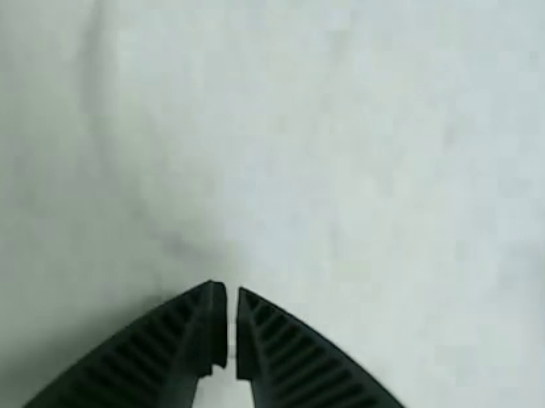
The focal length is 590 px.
Input: If you stretched a string from the spot at (x=244, y=256) straight to the spot at (x=114, y=163), how long would it be?
[A] 2 centimeters [B] 5 centimeters [C] 3 centimeters
Output: C
Input: If you measured straight from the spot at (x=531, y=303) to the spot at (x=478, y=50) with a ruler, what would you get?
[A] 2 centimeters [B] 4 centimeters [C] 6 centimeters
Output: C
Input: What is the distance between the spot at (x=486, y=263) and the spot at (x=334, y=135), measured point to point?
[A] 5 centimeters [B] 11 centimeters [C] 7 centimeters [D] 16 centimeters
Output: A
Input: depth of the spot at (x=334, y=135)
[A] 3 centimeters [B] 14 centimeters [C] 7 centimeters [D] 28 centimeters
Output: B
